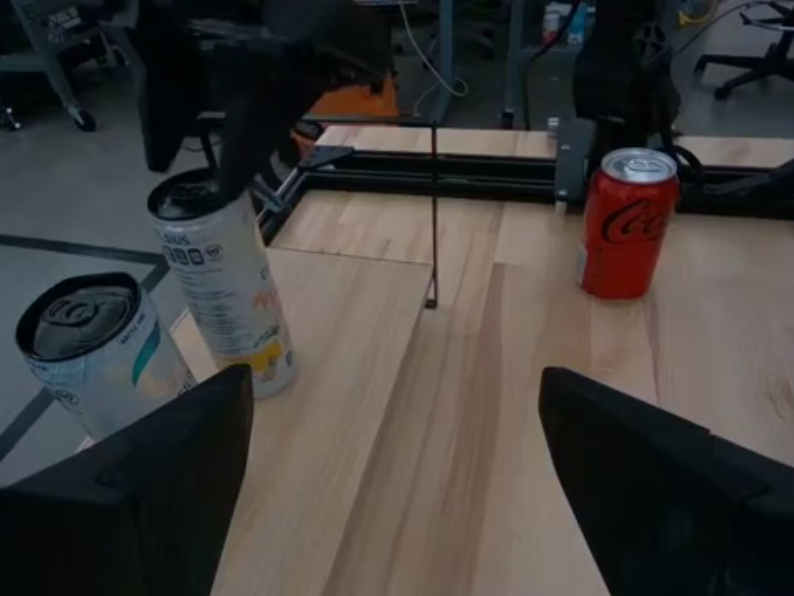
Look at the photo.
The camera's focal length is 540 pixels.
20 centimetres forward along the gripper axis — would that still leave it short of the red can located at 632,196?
yep
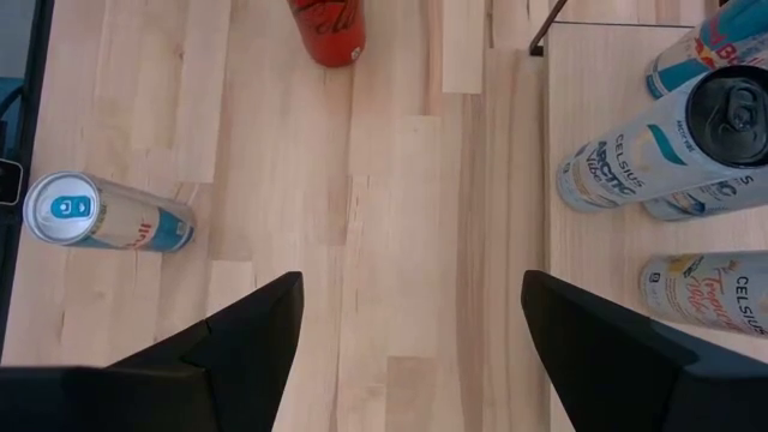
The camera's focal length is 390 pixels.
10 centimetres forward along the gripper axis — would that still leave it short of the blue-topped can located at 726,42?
yep
